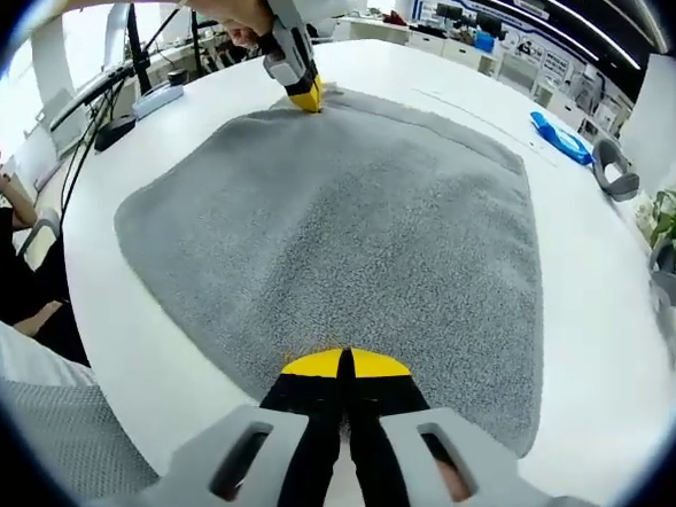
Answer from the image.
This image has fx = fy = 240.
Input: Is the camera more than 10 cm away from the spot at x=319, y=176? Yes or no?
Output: yes
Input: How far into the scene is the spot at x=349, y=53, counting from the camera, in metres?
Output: about 0.505 m
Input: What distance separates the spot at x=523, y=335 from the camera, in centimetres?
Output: about 12.7 cm
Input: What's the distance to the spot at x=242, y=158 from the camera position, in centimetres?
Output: about 20.3 cm
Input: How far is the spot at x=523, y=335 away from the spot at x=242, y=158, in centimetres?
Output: about 27.5 cm
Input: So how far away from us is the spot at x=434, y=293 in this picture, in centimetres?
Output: about 14.3 cm
